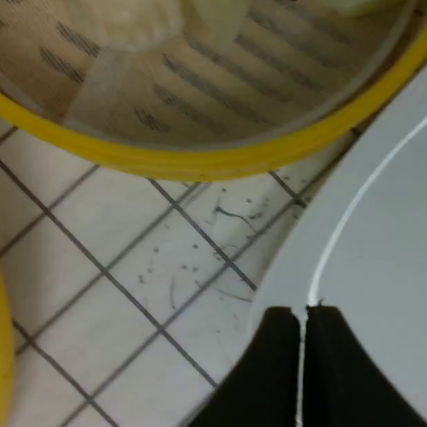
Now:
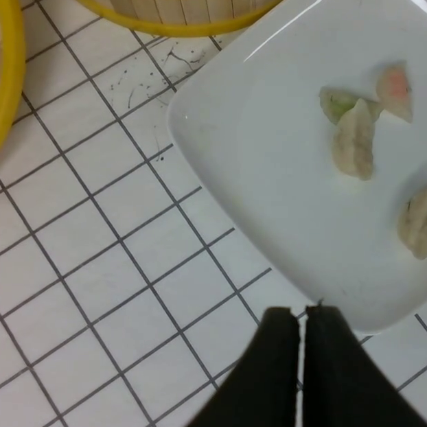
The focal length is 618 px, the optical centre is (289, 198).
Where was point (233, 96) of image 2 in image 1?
[330, 273]
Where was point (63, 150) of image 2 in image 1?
[90, 394]
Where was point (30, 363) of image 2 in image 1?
out of view
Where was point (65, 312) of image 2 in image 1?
out of view
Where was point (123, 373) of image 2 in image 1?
out of view
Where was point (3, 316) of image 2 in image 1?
out of view
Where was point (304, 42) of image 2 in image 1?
[419, 170]
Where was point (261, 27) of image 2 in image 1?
[361, 163]
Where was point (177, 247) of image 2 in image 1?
out of view
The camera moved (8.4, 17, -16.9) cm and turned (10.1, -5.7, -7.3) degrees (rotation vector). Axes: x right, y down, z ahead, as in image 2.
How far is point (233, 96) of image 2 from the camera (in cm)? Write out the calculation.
Match in image 1: (330, 273)
Lens distortion: small
Corrected for the turn = (330, 273) rotated by (-10.1, 5.7, 7.3) degrees = (378, 397)
Disparity in y = 397 - 96 = 301 px
Pixels from centre = 397 - 198 = 199 px
Depth = (focal length · move down - pixels from centre · move ahead) / disparity = (618 · 17 - 199 · (-16.9)) / 301 = (10506 - (-3363.1)) / 301 = 13869.1 / 301 = 46.1 cm
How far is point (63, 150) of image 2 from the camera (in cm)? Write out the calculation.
Match in image 1: (90, 394)
Lens distortion: small
Corrected for the turn = (90, 394) rotated by (-10.1, 5.7, 7.3) degrees = (113, 489)
Disparity in y = 489 - 150 = 339 px
Pixels from centre = 489 - 198 = 291 px
Depth = (focal length · move down - pixels from centre · move ahead) / disparity = (618 · 17 - 291 · (-16.9)) / 339 = (10506 - (-4917.9)) / 339 = 15423.9 / 339 = 45.5 cm
